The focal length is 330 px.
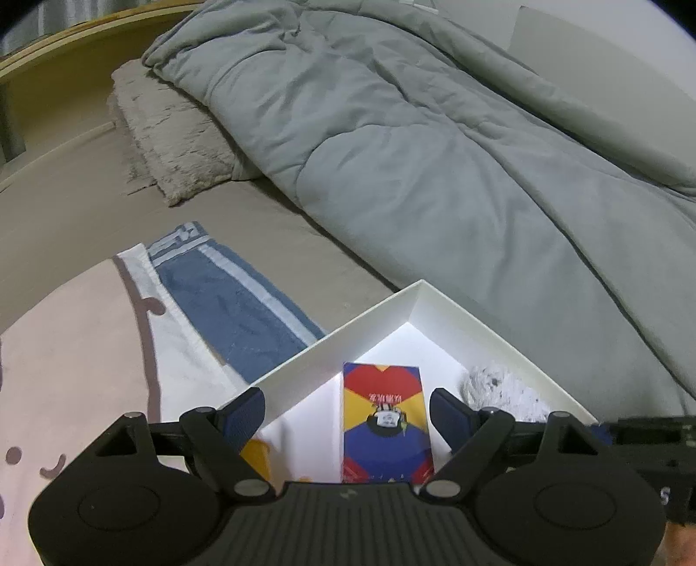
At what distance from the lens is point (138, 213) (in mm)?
377

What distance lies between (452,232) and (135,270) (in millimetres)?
302

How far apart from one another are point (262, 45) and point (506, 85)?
0.377 meters

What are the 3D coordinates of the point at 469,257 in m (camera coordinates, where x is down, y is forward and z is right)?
(-0.052, 0.263, 0.105)

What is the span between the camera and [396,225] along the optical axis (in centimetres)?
29.0

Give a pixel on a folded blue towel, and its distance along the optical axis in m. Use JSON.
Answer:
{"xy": [235, 314], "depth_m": 0.261}

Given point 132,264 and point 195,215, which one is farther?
point 195,215

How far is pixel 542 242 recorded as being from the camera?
244mm

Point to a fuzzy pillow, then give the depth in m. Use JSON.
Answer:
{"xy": [173, 144], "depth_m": 0.374}

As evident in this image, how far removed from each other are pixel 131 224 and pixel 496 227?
1.457ft

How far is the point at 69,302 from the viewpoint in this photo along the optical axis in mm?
226

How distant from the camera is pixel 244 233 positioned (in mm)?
371

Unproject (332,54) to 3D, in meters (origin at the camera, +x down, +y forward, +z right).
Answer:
(-0.376, 0.350, -0.021)

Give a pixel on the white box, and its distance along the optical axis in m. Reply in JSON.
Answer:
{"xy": [304, 356], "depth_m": 0.203}

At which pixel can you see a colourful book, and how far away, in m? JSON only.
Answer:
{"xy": [385, 418], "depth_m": 0.211}

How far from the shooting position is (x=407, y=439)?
20.3 cm

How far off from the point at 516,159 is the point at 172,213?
1.417 ft

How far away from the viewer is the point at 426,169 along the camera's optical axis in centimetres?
29.4

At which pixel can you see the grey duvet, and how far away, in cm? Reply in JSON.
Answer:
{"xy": [435, 144], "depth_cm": 30.9}

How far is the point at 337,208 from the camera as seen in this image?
32.6 cm

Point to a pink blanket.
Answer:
[65, 348]

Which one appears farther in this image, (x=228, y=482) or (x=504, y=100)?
(x=504, y=100)
